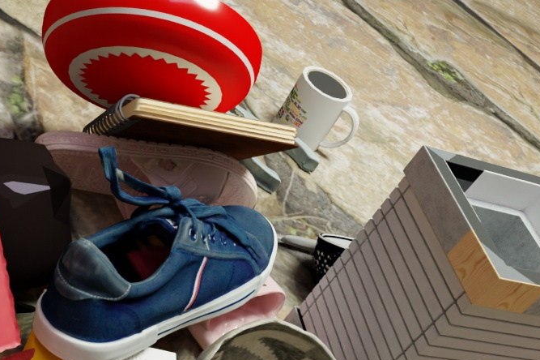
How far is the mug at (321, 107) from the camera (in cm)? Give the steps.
Opposite edges: (290, 91), (356, 131)
Real size across the line of sight ≈ 10.5 cm
Apparent size = sqrt((356 - 290)^2 + (131 - 91)^2) = 77 px
Focal length ≈ 740 px
Depth = focal length * real size / apparent size = 740 * 10.5 / 77 = 100.9 cm
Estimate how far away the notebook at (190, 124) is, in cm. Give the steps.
Opposite edges: (103, 113), (295, 147)
Real size across the line of sight ≈ 19.8 cm
Apparent size = sqrt((295 - 103)^2 + (147 - 113)^2) = 195 px
Depth = focal length * real size / apparent size = 740 * 19.8 / 195 = 75.1 cm
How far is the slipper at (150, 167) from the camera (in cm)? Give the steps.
Opposite edges: (53, 157), (257, 185)
Real size across the line of sight ≈ 20.6 cm
Apparent size = sqrt((257 - 53)^2 + (185 - 157)^2) = 206 px
Depth = focal length * real size / apparent size = 740 * 20.6 / 206 = 74.0 cm
